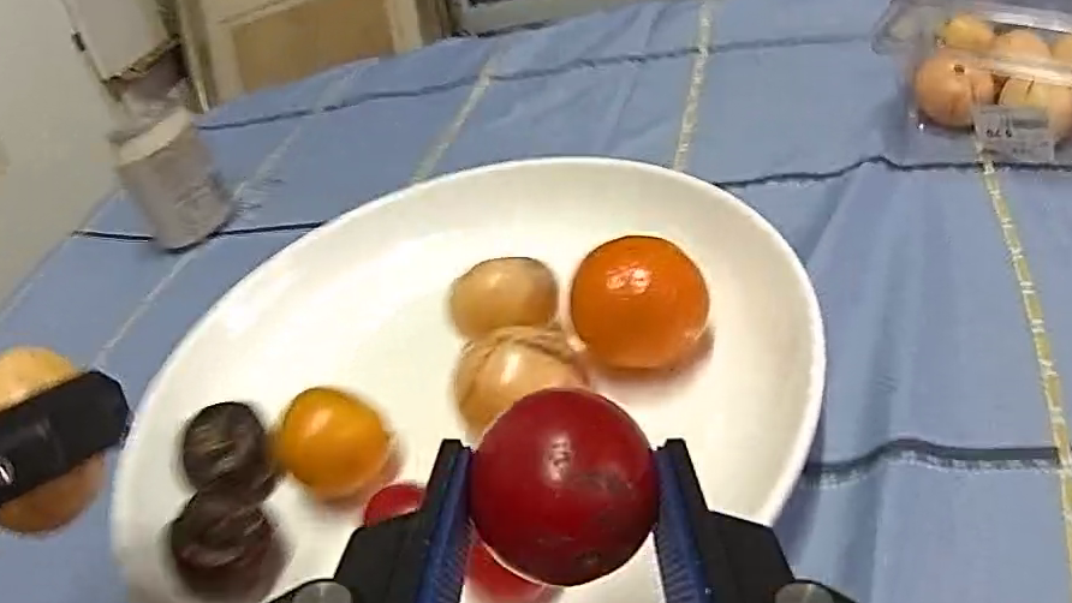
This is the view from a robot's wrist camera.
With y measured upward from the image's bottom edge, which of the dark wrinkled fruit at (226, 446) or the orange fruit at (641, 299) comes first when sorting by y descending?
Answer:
The orange fruit.
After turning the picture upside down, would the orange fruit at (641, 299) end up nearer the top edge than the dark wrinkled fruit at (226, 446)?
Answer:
No.
